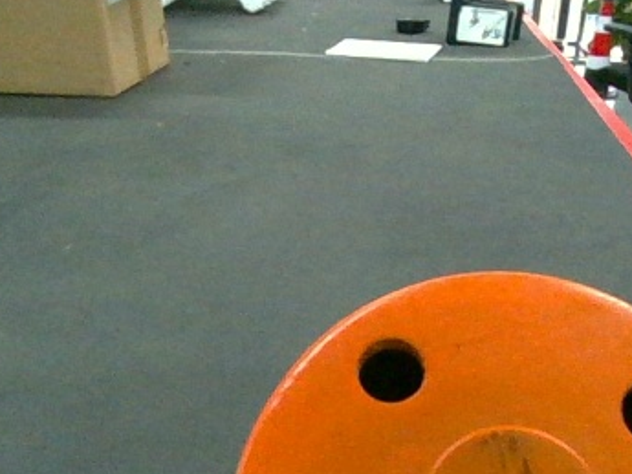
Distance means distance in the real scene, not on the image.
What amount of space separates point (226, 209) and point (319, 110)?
39.1cm

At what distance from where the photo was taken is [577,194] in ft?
2.788

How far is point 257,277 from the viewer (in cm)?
67.0

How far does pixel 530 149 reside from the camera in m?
0.991

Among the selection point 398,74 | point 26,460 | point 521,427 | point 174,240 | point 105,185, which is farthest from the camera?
point 398,74

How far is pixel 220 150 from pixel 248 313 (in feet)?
1.387

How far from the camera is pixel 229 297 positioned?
0.633 m

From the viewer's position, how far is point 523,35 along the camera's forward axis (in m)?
1.694

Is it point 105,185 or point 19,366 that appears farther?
point 105,185

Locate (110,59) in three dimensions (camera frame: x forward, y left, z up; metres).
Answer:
(1.206, 0.315, 0.271)

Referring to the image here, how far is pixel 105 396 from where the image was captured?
508mm

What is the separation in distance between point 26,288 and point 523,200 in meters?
0.524

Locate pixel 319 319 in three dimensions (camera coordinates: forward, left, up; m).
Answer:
(0.597, -0.003, -0.068)

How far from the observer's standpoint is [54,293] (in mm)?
646

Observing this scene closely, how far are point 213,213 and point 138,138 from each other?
0.291 meters

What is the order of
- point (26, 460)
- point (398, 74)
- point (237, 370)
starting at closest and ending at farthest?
point (26, 460) → point (237, 370) → point (398, 74)

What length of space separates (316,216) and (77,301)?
0.269 m

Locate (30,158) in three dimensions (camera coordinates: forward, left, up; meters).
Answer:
(0.971, 0.358, 0.096)

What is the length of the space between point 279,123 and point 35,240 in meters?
0.445

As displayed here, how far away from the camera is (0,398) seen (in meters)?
0.509

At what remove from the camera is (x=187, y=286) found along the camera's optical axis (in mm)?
656

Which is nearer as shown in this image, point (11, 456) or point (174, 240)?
point (11, 456)

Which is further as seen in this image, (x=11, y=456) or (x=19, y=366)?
(x=19, y=366)
